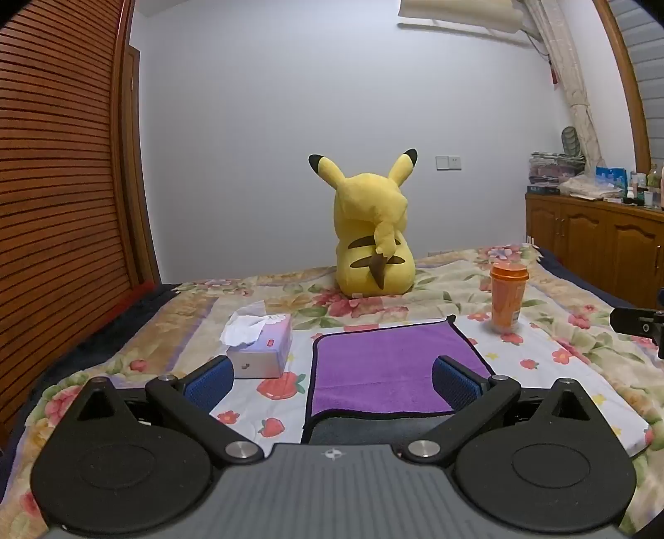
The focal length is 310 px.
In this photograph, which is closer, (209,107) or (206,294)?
(206,294)

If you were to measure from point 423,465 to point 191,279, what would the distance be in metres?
2.105

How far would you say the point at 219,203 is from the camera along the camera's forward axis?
5.827 feet

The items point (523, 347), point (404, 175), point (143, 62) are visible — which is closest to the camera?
point (523, 347)

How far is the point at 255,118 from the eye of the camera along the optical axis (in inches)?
63.85

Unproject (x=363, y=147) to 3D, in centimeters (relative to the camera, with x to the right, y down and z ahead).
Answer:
(16.6, -83.1, 170.8)

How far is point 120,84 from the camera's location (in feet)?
2.241

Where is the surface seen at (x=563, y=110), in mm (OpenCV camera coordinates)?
(1647, -1272, 1488)

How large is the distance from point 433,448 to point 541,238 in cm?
214.4

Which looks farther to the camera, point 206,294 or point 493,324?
point 206,294

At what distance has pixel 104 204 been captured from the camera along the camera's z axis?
71.9 centimetres

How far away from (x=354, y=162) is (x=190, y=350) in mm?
1484

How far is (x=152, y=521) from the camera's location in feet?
0.109

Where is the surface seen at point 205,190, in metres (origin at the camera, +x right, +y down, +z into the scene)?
(-0.811, -0.604, 1.745)

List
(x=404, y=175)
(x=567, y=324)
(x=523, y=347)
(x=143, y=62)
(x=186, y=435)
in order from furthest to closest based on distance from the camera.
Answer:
1. (x=143, y=62)
2. (x=404, y=175)
3. (x=567, y=324)
4. (x=523, y=347)
5. (x=186, y=435)

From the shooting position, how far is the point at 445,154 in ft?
5.665

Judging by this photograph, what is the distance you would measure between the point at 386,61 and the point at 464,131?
26.02 inches

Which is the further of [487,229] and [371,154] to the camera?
[487,229]

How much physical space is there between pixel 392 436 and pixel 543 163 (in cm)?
200.1

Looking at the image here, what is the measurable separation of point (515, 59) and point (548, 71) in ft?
1.017

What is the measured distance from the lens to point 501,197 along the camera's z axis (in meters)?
1.805

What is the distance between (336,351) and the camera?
0.569 m

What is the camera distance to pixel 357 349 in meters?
0.568
